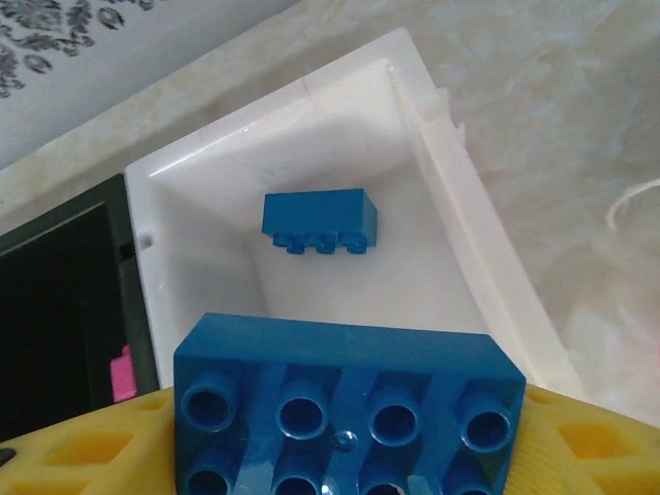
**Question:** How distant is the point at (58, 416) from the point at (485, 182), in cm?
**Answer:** 24.9 centimeters

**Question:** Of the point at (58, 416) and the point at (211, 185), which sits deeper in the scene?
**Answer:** The point at (58, 416)

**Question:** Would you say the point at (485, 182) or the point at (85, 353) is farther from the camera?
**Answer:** The point at (85, 353)

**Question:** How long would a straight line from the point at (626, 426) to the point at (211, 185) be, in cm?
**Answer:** 15.6 centimeters

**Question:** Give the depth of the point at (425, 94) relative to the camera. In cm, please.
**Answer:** 13.0 centimeters

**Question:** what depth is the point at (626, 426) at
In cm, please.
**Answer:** 6.6 centimeters

